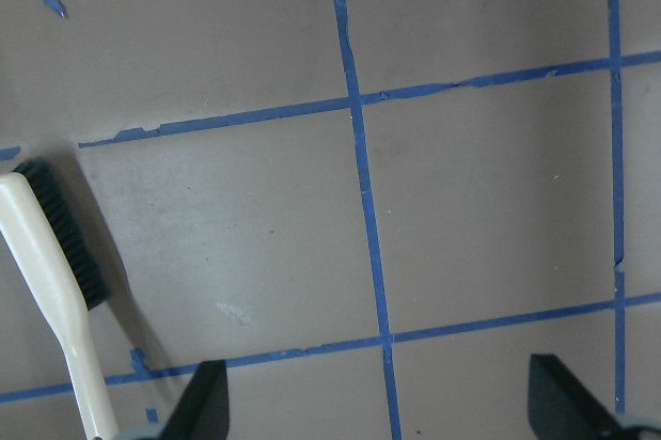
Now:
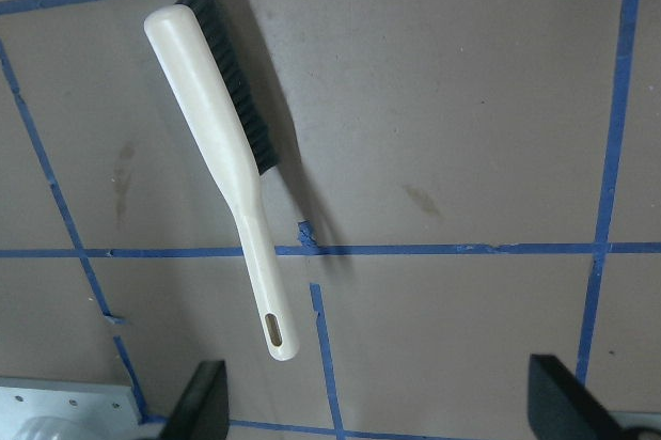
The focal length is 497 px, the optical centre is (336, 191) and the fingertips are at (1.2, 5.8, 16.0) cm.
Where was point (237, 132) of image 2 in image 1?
[65, 272]
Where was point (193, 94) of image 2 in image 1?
[24, 242]
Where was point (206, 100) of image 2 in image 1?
[36, 247]
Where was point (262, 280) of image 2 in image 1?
[89, 404]
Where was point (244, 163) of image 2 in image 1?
[71, 298]
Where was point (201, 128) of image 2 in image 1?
[31, 271]
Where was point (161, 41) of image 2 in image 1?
out of view
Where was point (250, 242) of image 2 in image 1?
[78, 371]
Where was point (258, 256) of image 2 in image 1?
[86, 383]
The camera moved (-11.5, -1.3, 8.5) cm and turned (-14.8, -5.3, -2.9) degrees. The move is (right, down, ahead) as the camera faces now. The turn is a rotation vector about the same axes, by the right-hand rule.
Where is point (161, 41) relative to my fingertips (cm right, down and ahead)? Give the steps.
Match in image 1: out of view, so can't triangulate
Depth by eye ≈ 28.6 cm
Right of the camera = (x - centre x) × depth / focal length = (161 - 336) × 28.6 / 497 = -10.1 cm
Down from the camera = (y - centre y) × depth / focal length = (41 - 191) × 28.6 / 497 = -8.6 cm
From the fingertips = (right, down, depth) - fingertips = (-10.1, -8.6, 28.6) - (1.2, 5.8, 16.0) = (-11.3, -14.4, 12.6) cm
Between the fingers? no
